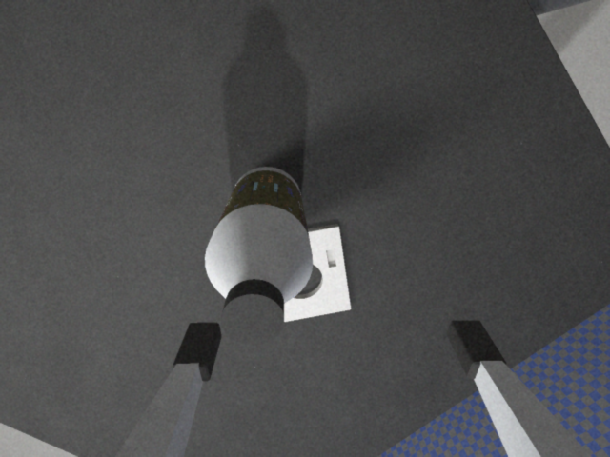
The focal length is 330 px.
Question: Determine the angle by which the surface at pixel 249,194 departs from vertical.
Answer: ~0°

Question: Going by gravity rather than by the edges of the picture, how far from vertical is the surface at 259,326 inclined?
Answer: ~90°

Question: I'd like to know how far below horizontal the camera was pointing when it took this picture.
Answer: ~66°

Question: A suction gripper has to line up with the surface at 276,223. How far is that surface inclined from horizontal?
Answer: ~61°

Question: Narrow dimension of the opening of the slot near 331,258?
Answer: ~0.9 cm

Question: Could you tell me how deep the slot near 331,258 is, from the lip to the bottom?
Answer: ~0.6 cm

